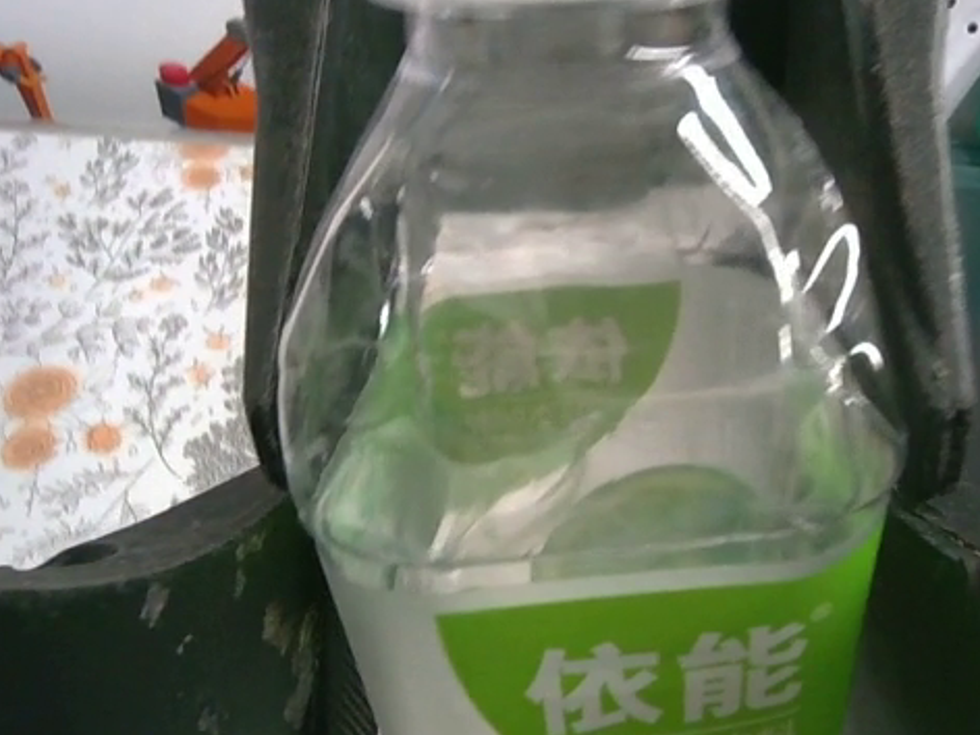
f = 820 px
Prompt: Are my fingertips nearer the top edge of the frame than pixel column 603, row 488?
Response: Yes.

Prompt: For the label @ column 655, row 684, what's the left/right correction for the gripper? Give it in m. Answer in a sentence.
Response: It's 0.005 metres to the right.

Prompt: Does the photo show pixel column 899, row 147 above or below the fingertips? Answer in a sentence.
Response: Pixel column 899, row 147 appears above the fingertips in the photo.

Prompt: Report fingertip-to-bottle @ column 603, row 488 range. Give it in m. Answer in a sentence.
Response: That's about 0.074 metres.

